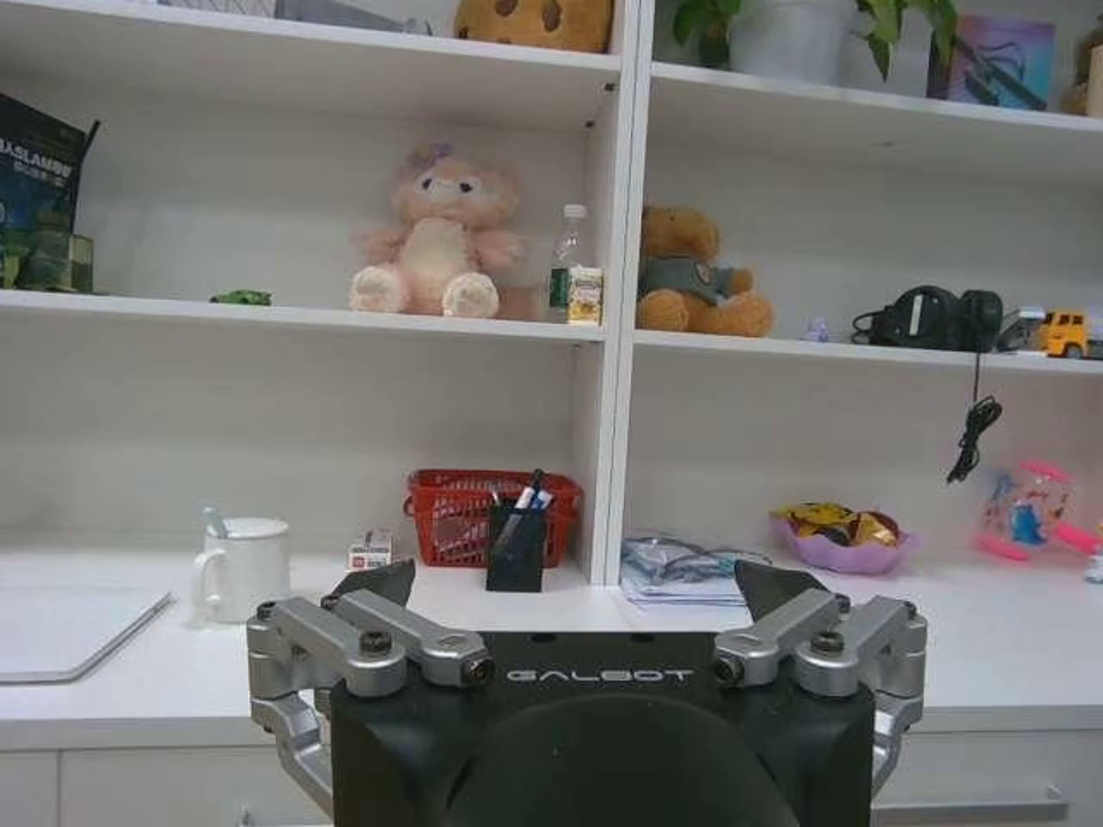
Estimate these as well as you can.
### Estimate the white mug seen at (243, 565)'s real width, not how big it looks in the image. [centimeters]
Close to 9.5 cm.

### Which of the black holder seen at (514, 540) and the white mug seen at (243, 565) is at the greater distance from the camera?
The black holder is the farther one.

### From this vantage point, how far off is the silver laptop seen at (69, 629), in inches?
Depth: 25.6 in.

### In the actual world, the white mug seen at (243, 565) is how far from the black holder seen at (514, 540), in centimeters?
Straight line: 31.7 cm.

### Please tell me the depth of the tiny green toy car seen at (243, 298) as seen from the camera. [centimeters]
Maybe 88.1 cm.

